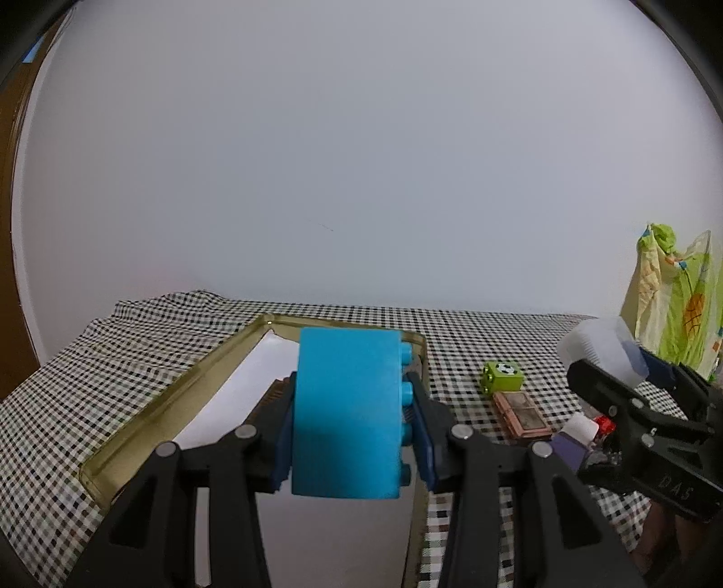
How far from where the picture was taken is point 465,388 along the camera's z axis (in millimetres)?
270

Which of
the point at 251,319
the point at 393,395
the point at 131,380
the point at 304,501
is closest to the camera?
the point at 393,395

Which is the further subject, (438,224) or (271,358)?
(438,224)

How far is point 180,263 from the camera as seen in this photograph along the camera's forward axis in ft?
1.543

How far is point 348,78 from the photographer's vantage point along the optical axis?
34.9cm

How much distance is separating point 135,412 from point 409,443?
0.252m

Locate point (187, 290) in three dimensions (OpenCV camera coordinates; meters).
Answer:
(-0.338, -0.030, 0.487)

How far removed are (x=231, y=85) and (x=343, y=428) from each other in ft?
1.800

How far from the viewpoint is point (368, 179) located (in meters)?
0.424

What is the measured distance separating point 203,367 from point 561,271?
648 mm

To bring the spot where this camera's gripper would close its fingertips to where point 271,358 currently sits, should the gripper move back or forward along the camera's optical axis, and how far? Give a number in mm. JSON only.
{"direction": "forward", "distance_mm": 157}

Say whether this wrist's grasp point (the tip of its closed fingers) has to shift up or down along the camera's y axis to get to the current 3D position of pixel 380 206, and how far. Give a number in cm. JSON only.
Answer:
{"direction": "up", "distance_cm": 19.8}

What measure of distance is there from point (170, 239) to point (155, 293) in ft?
0.421

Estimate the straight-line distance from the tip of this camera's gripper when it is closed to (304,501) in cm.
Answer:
9.5

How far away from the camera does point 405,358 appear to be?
3.92 inches

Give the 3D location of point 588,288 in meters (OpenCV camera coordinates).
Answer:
(0.559, -0.041, 0.489)

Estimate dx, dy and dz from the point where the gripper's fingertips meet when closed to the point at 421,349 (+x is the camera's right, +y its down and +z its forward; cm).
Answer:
(6.9, 1.1, 14.8)

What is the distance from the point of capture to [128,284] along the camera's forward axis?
0.480 meters

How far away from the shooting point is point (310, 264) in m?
0.480

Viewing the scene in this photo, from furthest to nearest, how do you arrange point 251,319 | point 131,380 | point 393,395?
point 251,319
point 131,380
point 393,395

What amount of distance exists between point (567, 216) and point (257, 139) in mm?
619

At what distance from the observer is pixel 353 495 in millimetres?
75

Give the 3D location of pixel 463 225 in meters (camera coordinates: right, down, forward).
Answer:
(0.192, -0.141, 0.451)

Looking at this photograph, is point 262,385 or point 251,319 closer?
point 262,385

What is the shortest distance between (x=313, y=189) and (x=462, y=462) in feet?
1.465

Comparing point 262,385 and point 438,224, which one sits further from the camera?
point 438,224

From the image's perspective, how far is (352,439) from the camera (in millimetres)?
83
